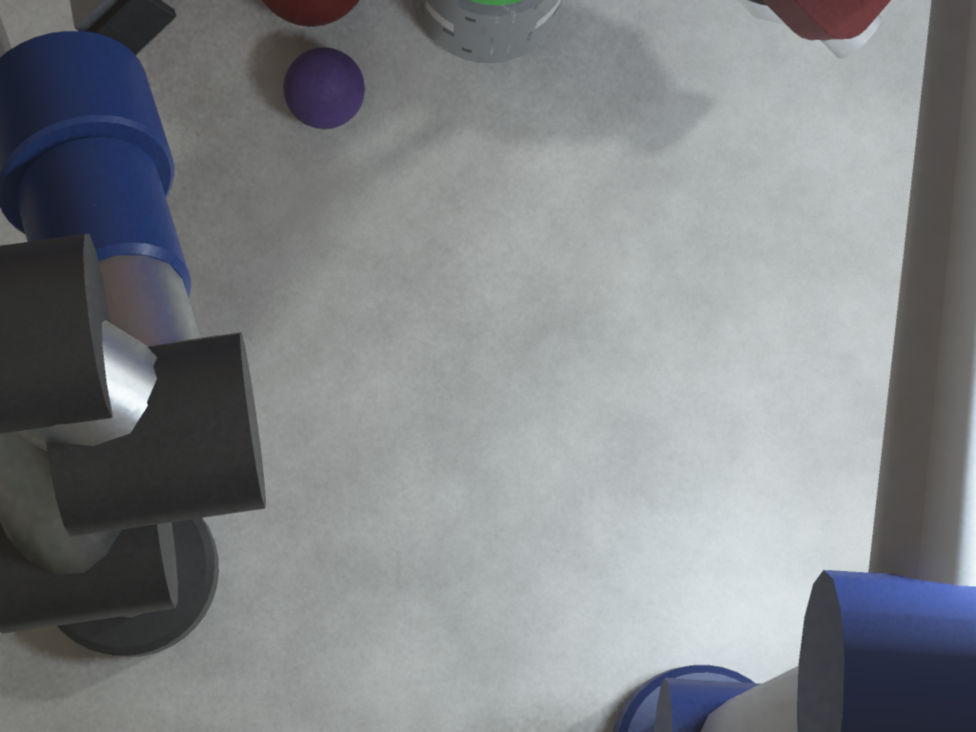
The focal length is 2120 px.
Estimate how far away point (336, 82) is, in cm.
109.5
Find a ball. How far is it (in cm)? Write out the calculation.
Pixel: (324, 88)
Edges: (294, 59), (352, 116)
Apparent span = √((352 - 294)² + (116 - 59)²) = 81 px
True span ≈ 4.2 cm
Depth = focal length · true span / apparent span = 2120 · 4.2 / 81 = 109.9 cm
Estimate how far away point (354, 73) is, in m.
1.102
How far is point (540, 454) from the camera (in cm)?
111.1
